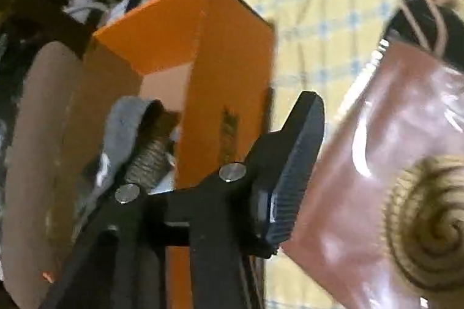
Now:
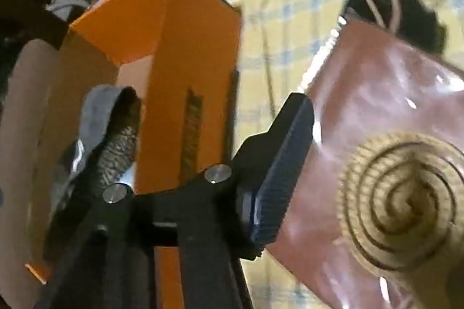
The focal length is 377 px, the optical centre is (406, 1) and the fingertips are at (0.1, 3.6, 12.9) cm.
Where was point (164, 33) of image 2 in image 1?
[199, 51]
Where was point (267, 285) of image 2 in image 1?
[303, 304]
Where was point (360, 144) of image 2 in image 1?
[405, 168]
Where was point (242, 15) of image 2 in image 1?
[275, 30]
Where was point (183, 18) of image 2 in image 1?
[214, 32]
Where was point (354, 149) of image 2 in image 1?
[398, 173]
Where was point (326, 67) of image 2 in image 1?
[369, 89]
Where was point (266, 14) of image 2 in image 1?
[302, 30]
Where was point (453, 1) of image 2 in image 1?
out of view
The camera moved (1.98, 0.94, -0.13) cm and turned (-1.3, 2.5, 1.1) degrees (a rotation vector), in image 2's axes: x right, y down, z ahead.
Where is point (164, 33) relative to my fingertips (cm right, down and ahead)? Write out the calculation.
In image 1: (199, 51)
Lens distortion: too large to triangulate
Depth by eye ≈ 23.1 cm
Right of the camera ≈ -17.4 cm
Down from the camera ≈ 2.3 cm
From the fingertips = (right, down, depth) - fingertips = (-17.4, 2.3, 23.1) - (0.1, 3.6, 12.9) = (-17.5, -1.3, 10.2) cm
Between the fingers? no
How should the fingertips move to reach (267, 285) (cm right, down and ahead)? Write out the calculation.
In image 1: (303, 304)
Lens distortion: too large to triangulate
Depth by eye ≈ 19.2 cm
Right of the camera ≈ -9.6 cm
Down from the camera ≈ 19.5 cm
From the fingertips = (right, down, depth) - fingertips = (-9.6, 19.5, 19.2) - (0.1, 3.6, 12.9) = (-9.7, 15.9, 6.3) cm
Between the fingers? no
